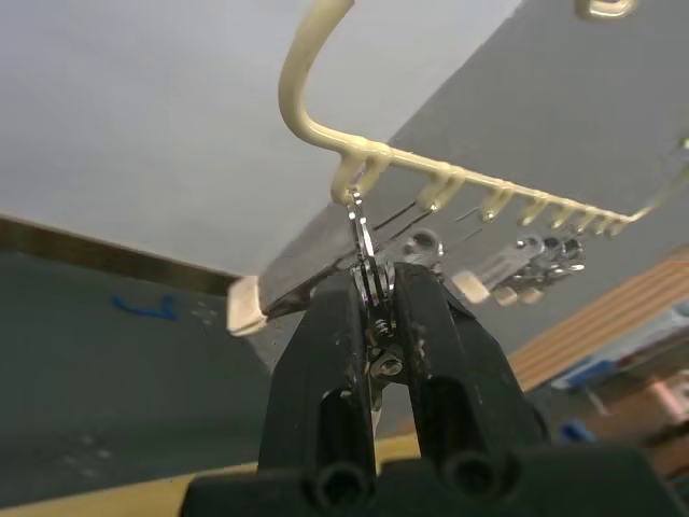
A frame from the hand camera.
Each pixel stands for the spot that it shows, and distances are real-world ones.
Length of the straight line joining the spot at (x=617, y=289) and the spot at (x=282, y=93)? Reply in plain English.
Answer:
That's roughly 446 mm.
What's the z-distance of the spot at (x=617, y=289) from the camera? Reply in plain English.
Answer:
433 mm.
Please tell me the depth of the spot at (x=409, y=289) as seen from the camera. Reply in plain English.
Answer:
85 mm or so.
how far between the spot at (x=366, y=276) and the spot at (x=637, y=457)
Reply in plain English.
Answer:
Somewhere around 61 mm.
How far does the camera sit from the spot at (x=637, y=457)? Reply in plain English.
Answer:
Maybe 50 mm.
The spot at (x=301, y=326) nearer to the lens than the spot at (x=282, y=93)?
Answer:
Yes
what is distance of the spot at (x=434, y=452) to the camera
Reply in plain English.
Answer:
65 mm from the camera.
